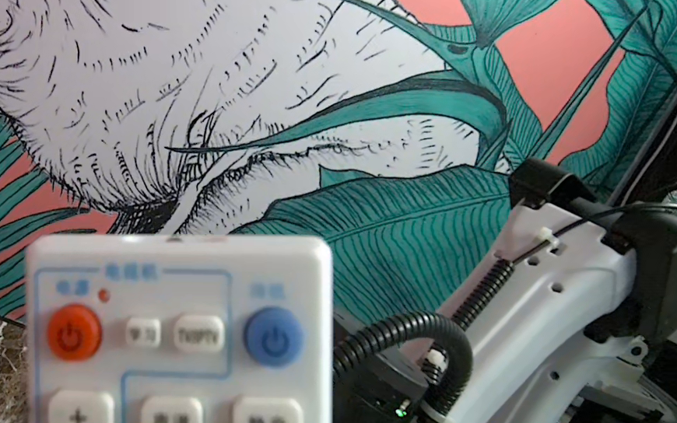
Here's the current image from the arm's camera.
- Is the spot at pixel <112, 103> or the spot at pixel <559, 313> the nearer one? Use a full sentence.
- Of the spot at pixel <112, 103> and the spot at pixel <559, 313>, nearest the camera position is the spot at pixel <559, 313>.
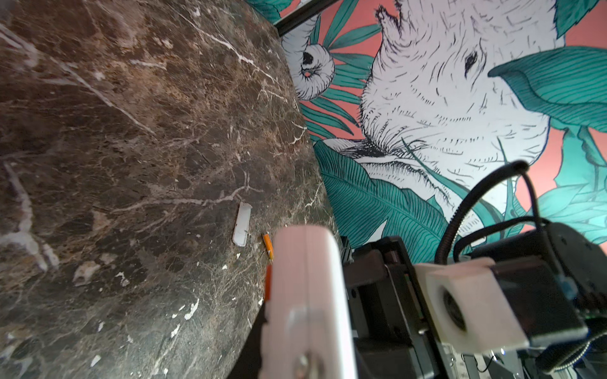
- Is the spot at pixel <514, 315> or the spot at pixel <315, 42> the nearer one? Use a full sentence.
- Of the spot at pixel <514, 315> and the spot at pixel <315, 42>, nearest the camera position is the spot at pixel <514, 315>.
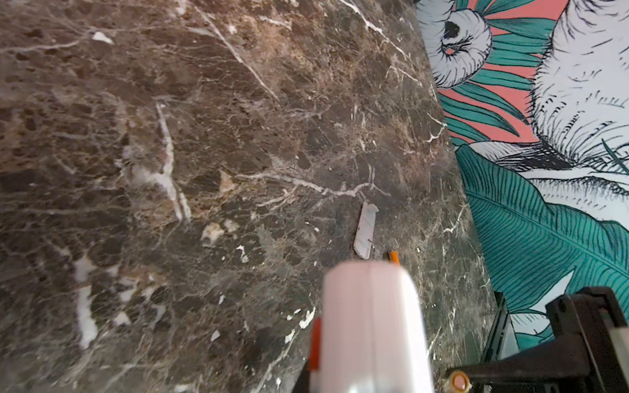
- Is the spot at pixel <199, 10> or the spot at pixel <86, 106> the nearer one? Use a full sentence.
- Of the spot at pixel <199, 10> and the spot at pixel <86, 106>, nearest the camera position is the spot at pixel <86, 106>.
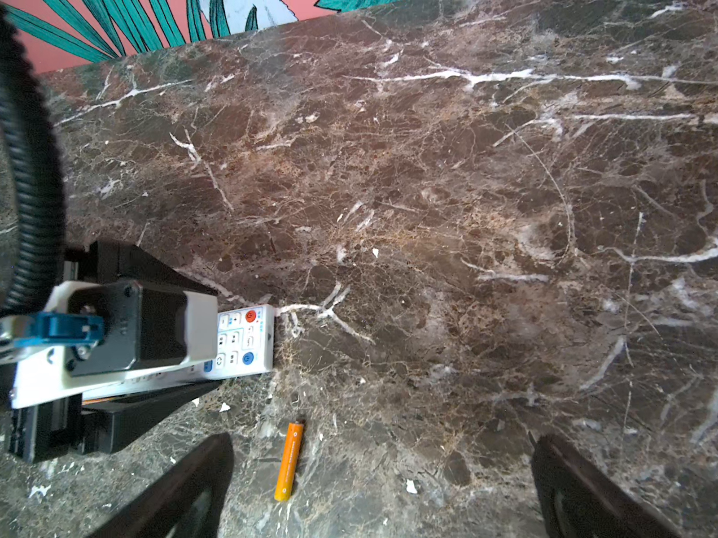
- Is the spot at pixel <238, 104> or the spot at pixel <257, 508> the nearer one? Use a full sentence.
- Of the spot at pixel <238, 104> and the spot at pixel <257, 508>, nearest the camera position is the spot at pixel <257, 508>.
